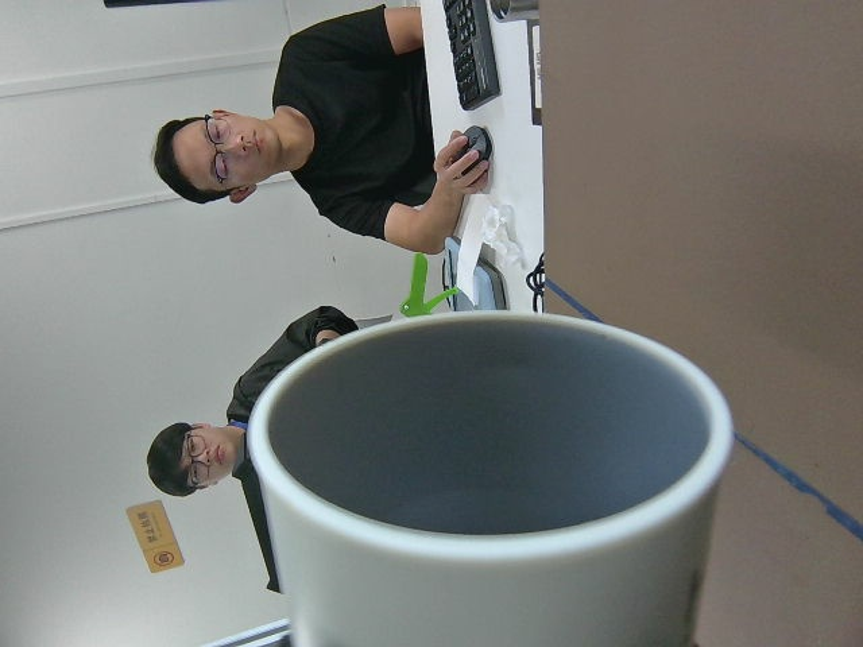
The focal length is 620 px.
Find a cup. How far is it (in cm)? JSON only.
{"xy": [487, 479], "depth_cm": 15.9}
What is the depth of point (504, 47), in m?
0.859
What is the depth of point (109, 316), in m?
2.416
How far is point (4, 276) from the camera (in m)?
2.254
